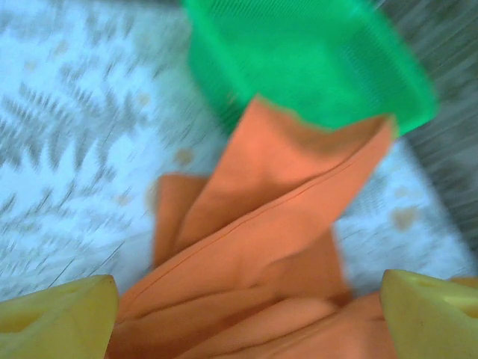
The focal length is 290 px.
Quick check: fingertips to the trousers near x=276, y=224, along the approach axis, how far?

~15.1 centimetres.

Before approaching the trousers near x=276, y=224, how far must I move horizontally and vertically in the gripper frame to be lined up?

2.9 centimetres to the right, 8.0 centimetres down.

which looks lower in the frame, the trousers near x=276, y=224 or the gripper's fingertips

The gripper's fingertips.

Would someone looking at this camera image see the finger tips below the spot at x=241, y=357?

No.

